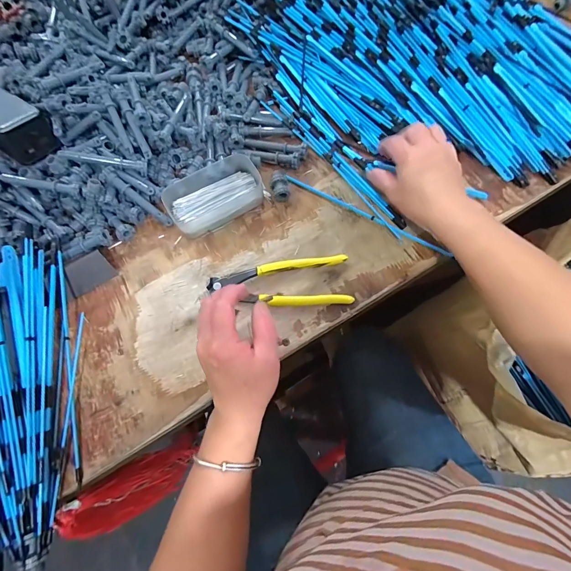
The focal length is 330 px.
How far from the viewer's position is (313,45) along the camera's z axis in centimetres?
44.9

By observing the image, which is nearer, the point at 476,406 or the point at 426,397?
the point at 426,397

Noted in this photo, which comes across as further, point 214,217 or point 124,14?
point 124,14

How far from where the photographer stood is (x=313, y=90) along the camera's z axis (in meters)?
0.456

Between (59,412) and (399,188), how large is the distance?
421 mm

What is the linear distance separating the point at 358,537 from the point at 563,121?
0.511 m

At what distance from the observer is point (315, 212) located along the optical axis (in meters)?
0.417

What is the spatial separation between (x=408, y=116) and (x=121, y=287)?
426 mm

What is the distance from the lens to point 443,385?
0.588 metres

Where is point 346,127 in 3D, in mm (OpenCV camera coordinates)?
(83, -215, 442)

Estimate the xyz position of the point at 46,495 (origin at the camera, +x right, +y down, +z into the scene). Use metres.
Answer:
(-0.220, 0.193, 0.300)

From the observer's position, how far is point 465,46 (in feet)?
1.386

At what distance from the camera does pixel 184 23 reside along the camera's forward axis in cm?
54.4

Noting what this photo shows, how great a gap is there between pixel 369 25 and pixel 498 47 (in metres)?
0.168

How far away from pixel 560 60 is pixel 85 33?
0.653 meters

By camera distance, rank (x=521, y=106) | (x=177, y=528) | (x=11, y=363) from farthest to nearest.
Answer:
(x=521, y=106) → (x=11, y=363) → (x=177, y=528)

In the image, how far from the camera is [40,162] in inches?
16.09

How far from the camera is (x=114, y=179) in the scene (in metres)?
0.398

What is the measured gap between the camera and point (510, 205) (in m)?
0.404

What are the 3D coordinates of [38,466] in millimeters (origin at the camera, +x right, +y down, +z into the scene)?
(-227, 166, 299)

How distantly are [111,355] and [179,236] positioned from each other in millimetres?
160

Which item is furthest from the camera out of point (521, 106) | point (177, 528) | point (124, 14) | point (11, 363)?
point (124, 14)

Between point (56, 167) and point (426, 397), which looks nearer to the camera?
point (56, 167)
